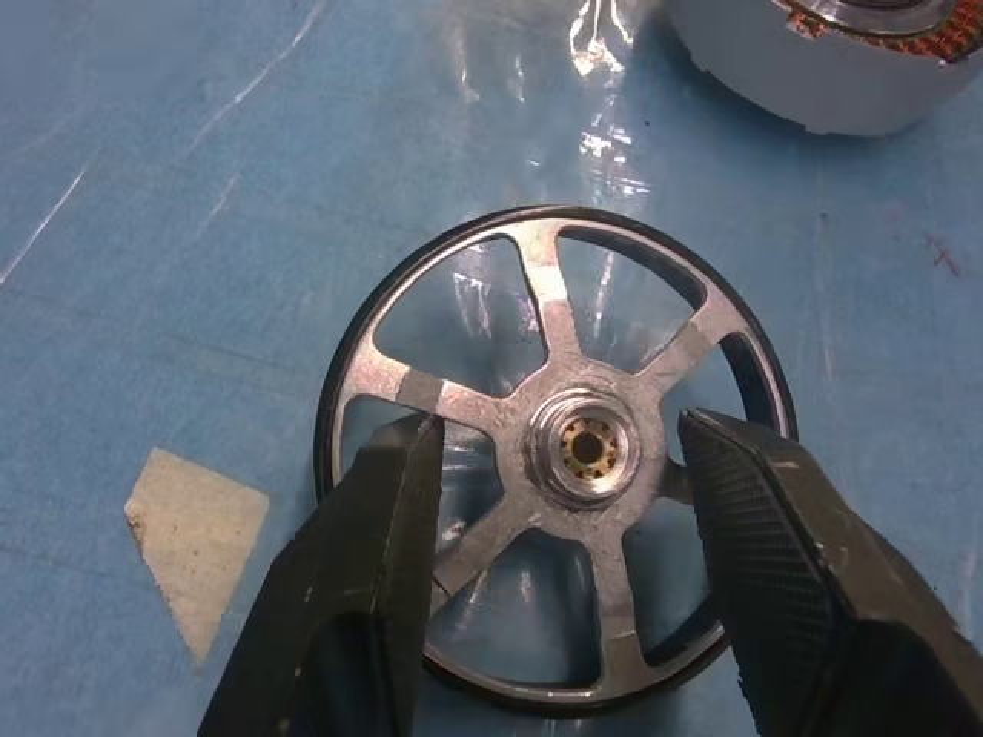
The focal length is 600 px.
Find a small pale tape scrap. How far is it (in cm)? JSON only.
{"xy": [191, 521], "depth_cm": 11.6}
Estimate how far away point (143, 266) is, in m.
0.135
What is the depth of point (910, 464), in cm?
13.7
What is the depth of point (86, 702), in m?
0.105
